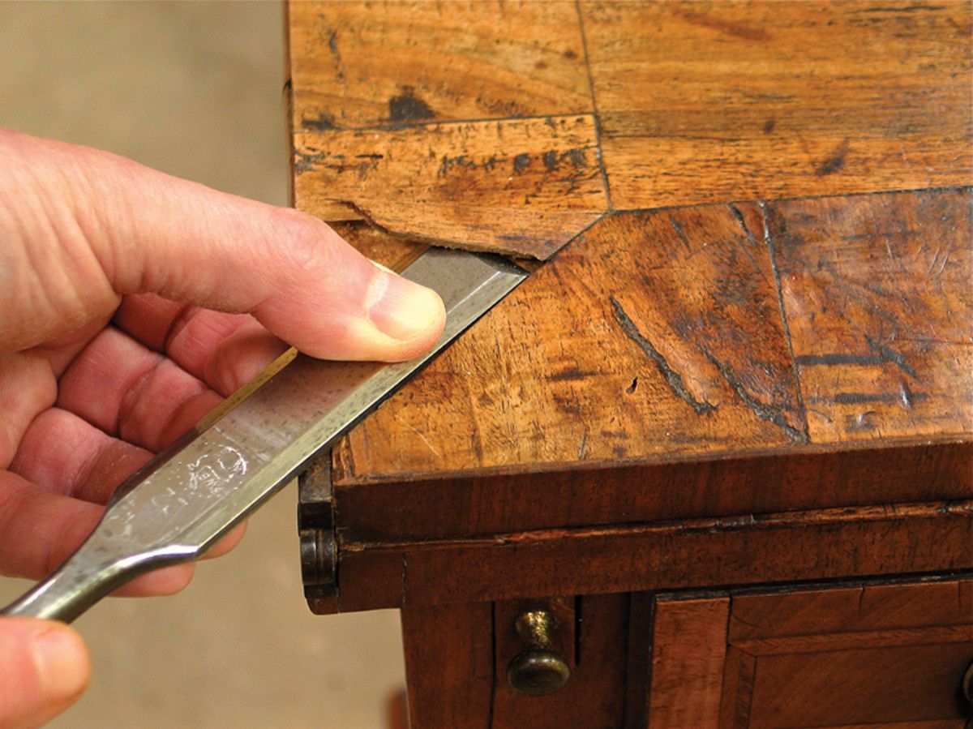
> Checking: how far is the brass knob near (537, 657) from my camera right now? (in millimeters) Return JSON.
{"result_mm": 415}
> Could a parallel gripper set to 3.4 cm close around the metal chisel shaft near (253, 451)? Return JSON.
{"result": true}
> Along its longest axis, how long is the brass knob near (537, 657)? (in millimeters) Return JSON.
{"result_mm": 20}
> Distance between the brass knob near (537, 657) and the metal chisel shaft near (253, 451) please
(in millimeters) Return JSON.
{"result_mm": 87}
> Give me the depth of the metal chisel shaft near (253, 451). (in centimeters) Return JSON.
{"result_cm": 37.8}
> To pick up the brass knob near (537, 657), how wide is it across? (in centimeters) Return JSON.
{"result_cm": 1.2}
